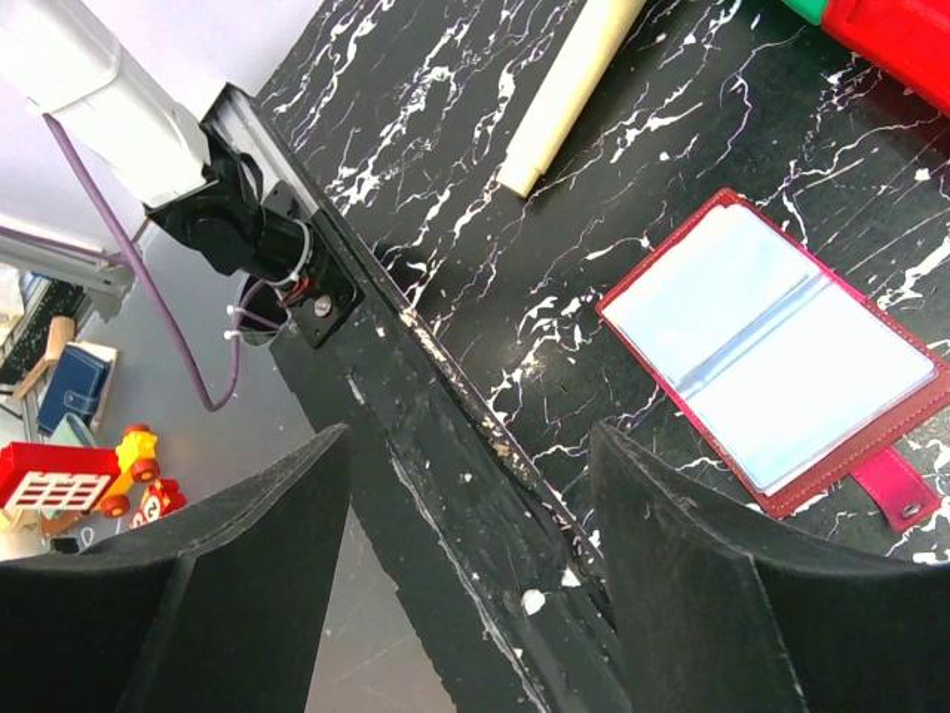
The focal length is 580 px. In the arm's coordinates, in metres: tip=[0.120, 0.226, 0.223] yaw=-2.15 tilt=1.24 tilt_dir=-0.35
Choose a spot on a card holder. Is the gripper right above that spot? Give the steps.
Card holder: at (796, 378)
Spot straight below the gripper: (689, 496)
Error right in the image: about 0.062 m
Error up in the image: about 0.054 m
Image right, in the arm's axes = (cos(yaw), sin(yaw)) = (cos(-2.15), sin(-2.15)) = (-0.547, -0.837)
Image up, in the arm's axes = (-sin(yaw), cos(yaw)) = (0.837, -0.547)
Move = error right * image right + error up * image up = 0.062 * (-0.547, -0.837) + 0.054 * (0.837, -0.547) = (0.011, -0.081) m
New position = tip + move = (0.120, 0.226) + (0.011, -0.081) = (0.131, 0.145) m
Distance to move = sqrt(0.011^2 + (-0.081)^2) = 0.082 m
Lined up (within 0.02 m)? 0.082 >= 0.02, so no
